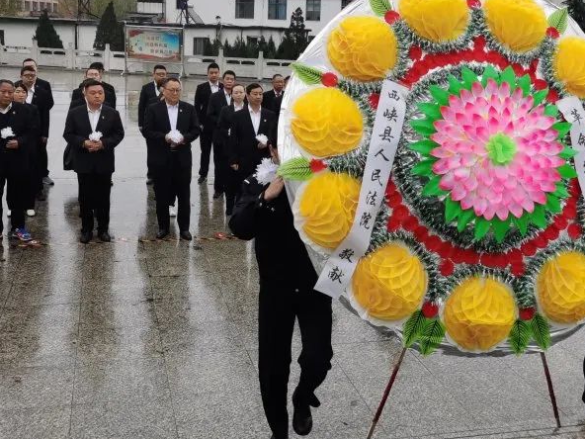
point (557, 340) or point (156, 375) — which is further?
point (156, 375)

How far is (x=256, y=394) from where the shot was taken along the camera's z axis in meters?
4.13

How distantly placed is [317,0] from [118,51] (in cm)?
1903

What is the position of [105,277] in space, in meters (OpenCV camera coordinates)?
(-1.60, 0.49, 6.10)

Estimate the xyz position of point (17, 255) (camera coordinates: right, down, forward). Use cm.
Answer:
(-253, 32, 656)

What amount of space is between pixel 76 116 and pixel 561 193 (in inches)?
208

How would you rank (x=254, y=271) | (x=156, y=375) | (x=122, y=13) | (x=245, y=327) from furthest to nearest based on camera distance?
1. (x=122, y=13)
2. (x=254, y=271)
3. (x=245, y=327)
4. (x=156, y=375)

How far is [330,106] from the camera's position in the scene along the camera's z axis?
273cm

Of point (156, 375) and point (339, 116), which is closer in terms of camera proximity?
point (339, 116)

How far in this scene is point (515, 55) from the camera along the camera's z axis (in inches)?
117

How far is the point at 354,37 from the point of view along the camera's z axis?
2.78m

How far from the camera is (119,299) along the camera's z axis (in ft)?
18.4

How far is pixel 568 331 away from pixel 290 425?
4.87ft

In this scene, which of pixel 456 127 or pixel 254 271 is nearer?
pixel 456 127

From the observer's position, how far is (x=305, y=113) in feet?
8.89

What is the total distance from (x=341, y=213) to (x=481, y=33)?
102 cm

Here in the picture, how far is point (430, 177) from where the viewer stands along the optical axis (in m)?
2.77

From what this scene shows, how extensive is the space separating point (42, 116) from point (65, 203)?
4.10 ft

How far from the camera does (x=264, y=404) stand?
3.30 metres

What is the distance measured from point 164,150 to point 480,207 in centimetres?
489

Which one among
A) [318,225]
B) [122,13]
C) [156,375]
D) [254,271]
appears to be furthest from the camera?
[122,13]

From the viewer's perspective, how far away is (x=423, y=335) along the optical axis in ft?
9.43

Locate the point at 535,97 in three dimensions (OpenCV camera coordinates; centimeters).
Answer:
(102, -51, 290)
